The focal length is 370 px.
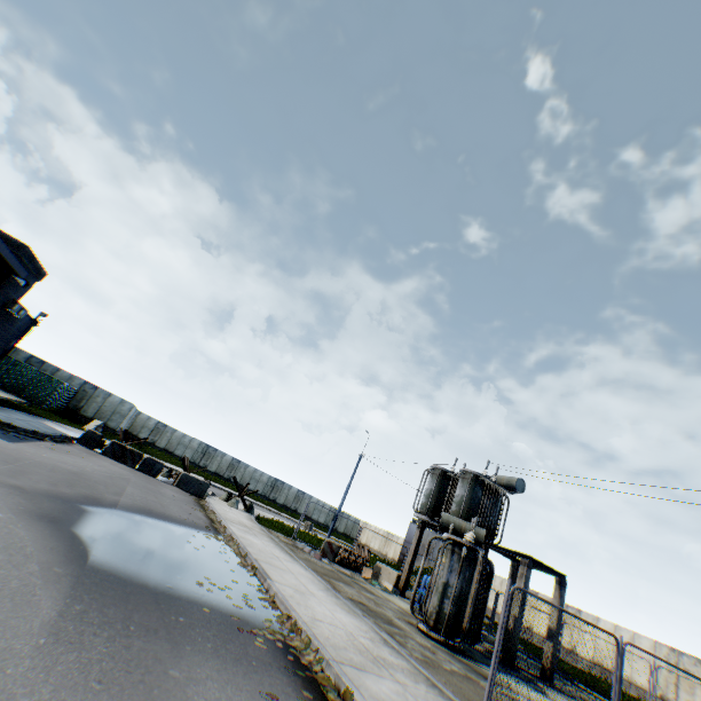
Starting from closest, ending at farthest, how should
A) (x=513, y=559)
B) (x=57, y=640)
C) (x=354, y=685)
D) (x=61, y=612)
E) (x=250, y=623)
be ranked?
(x=57, y=640) < (x=61, y=612) < (x=354, y=685) < (x=250, y=623) < (x=513, y=559)

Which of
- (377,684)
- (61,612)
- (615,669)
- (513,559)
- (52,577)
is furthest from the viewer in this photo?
(513,559)

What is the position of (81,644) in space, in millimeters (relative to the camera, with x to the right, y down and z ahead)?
(-2684, 2952, 3741)

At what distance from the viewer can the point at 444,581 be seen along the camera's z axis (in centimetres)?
1190

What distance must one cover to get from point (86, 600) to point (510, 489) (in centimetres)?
1946

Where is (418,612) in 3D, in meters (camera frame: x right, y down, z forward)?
(2.36, 8.99, 12.61)

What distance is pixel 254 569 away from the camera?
9705mm

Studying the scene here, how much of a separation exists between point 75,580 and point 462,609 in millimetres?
10989

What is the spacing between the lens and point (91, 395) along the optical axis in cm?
3585

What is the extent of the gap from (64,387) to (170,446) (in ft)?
66.8

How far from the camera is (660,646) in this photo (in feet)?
77.7

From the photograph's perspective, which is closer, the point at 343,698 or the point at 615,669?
the point at 343,698

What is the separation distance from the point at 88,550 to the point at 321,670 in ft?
13.9

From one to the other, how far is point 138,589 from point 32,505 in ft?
10.5

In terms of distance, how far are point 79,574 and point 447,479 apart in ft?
60.3

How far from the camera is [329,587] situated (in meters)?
11.7

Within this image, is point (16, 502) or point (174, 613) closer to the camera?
point (174, 613)

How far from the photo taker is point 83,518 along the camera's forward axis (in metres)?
7.68

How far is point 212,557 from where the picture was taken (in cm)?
947

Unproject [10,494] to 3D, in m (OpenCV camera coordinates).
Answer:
(-6.43, 2.74, 7.07)

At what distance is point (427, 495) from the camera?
66.5 ft

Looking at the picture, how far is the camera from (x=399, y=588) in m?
18.6

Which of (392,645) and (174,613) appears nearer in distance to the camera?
(174,613)
